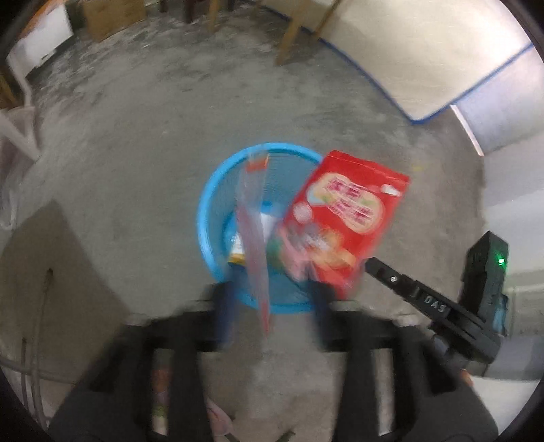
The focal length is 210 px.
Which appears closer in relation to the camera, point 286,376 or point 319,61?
point 286,376

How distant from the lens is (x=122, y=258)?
389 mm

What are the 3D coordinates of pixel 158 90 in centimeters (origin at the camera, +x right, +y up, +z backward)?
(-35.0, 38.4, -48.4)

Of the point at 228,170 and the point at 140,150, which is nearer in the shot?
the point at 228,170

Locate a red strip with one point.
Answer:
(253, 245)

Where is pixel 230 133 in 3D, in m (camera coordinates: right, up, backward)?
(-0.113, 0.222, -0.518)

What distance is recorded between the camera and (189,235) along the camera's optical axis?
445 millimetres

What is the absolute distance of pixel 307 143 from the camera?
57.8 cm

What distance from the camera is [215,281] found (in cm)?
44.2

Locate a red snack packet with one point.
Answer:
(346, 217)

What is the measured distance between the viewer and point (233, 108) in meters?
0.54

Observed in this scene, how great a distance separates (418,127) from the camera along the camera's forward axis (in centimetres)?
81.8

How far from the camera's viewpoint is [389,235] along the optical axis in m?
0.60

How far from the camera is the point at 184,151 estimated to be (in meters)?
0.47

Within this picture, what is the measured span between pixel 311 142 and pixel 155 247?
1.645 ft

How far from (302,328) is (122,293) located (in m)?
0.45

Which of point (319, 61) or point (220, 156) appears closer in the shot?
point (220, 156)

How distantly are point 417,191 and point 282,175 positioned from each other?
0.66 metres

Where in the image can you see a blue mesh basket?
(207,217)

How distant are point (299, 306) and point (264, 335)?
0.820 feet
